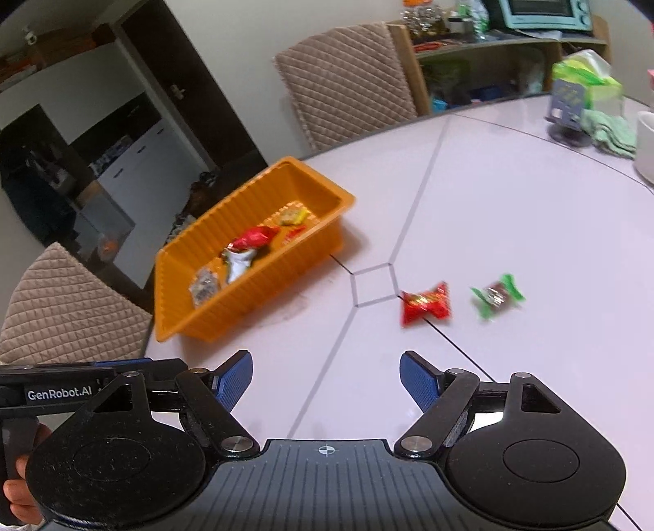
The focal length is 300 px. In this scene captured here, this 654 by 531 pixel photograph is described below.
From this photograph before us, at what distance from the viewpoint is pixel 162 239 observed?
7.399ft

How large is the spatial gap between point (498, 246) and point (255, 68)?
129.1cm

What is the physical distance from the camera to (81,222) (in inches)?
68.48

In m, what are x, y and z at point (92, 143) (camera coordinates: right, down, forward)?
(-1.825, -1.077, 1.673)

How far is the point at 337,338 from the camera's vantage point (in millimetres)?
301

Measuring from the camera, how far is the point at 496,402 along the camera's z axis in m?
0.077

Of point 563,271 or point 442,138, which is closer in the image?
point 563,271

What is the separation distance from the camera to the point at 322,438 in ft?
0.791

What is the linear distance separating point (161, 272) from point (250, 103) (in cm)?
114.3

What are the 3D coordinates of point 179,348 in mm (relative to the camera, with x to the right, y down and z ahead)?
(-209, 94, 390)

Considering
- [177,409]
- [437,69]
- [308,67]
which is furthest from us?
[437,69]

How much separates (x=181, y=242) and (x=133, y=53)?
3.115 m

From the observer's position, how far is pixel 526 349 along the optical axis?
0.214 meters

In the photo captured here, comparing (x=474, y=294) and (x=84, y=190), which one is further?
(x=84, y=190)

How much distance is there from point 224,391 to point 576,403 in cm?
24.9

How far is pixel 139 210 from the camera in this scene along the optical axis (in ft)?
6.676

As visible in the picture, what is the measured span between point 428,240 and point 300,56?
0.961 meters

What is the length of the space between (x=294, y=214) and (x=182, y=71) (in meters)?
2.956

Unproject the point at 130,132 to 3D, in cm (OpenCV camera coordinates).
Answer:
(-178.0, -135.1, 210.2)

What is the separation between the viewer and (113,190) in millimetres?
1799

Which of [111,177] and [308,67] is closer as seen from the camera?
[308,67]

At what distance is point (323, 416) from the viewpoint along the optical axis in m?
0.254

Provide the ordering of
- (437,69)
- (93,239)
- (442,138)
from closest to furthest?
(442,138) → (437,69) → (93,239)
